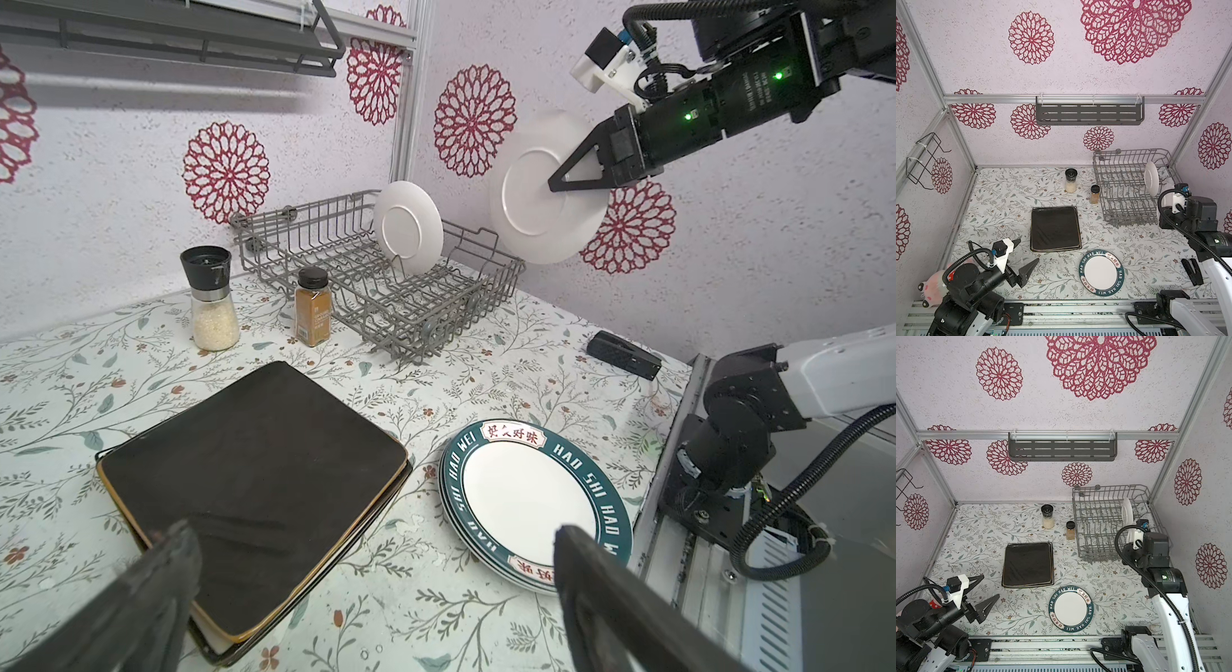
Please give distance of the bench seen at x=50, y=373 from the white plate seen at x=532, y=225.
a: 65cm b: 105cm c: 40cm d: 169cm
a
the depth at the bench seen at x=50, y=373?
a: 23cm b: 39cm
b
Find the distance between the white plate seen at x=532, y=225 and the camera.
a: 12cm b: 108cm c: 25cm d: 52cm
d
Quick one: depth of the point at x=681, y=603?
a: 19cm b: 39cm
b
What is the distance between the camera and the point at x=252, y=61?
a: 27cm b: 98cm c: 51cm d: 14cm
c
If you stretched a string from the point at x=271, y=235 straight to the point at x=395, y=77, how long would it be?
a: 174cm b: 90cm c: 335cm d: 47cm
d
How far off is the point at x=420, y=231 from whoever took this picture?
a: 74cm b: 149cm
a
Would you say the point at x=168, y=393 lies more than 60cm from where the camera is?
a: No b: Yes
a
